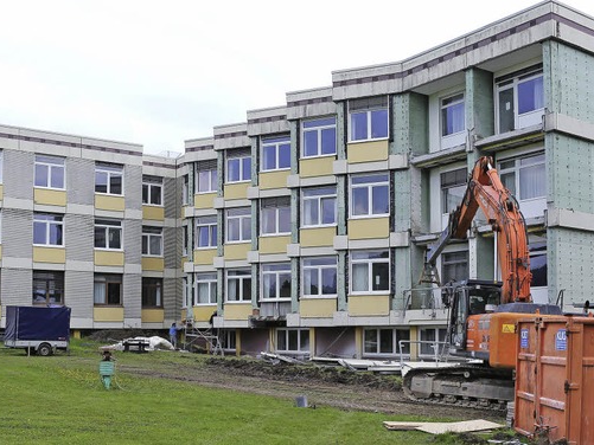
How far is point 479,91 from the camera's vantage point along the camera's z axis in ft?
101

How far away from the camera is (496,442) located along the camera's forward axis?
43.7ft

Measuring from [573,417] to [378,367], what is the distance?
16449 mm

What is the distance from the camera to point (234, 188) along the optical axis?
43547 mm

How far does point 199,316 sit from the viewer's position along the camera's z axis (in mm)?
45943

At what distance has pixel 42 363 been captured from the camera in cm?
2996

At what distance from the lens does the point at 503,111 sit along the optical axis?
3071cm

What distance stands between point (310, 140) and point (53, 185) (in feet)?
54.5

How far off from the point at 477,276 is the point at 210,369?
10559 millimetres

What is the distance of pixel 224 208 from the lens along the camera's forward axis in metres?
43.9

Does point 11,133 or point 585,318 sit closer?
point 585,318

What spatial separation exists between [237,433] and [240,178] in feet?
97.4

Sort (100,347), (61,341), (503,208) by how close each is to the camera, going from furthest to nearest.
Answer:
(100,347) → (61,341) → (503,208)

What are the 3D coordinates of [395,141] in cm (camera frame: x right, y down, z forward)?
(401, -331, 3433)

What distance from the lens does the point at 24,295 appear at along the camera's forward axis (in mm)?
44960

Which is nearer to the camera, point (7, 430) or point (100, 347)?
point (7, 430)

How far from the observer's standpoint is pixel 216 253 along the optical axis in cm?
4573

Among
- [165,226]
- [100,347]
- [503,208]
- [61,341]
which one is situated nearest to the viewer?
[503,208]

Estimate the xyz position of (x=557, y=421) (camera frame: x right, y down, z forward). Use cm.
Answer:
(397, 304, 1286)

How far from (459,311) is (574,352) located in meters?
8.46

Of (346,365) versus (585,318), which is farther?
(346,365)

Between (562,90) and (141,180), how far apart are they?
2890cm

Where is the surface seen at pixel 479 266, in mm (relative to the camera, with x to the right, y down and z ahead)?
(6488, 1580, 29986)
